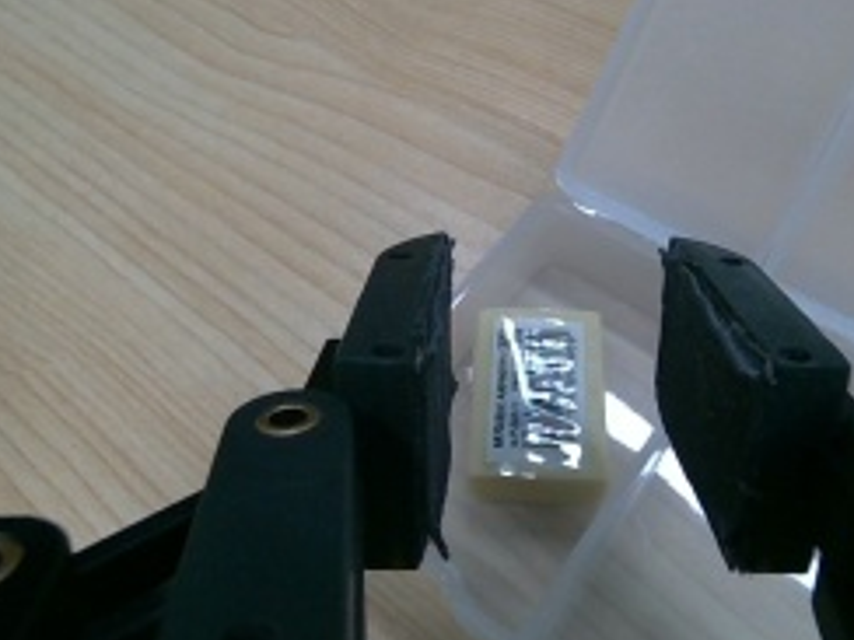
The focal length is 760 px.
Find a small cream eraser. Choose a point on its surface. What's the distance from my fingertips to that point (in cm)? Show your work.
Where the fingertips would meet: pixel (556, 320), depth ~ 11.2 cm
Small cream eraser: pixel (537, 372), depth ~ 13.2 cm
Ahead = object depth - fingertip depth = 13.2 - 11.2 = 2.0 cm
Right of the fingertips ~ -0.2 cm
Down from the fingertips ~ 1.0 cm
Total distance = sqrt(ahead**2 + right**2 + down**2) = sqrt(2.0**2 + (-0.2)**2 + 1.0**2) = 2.2 cm
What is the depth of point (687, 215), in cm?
14.1
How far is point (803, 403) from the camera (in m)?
0.072
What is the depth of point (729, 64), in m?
0.135
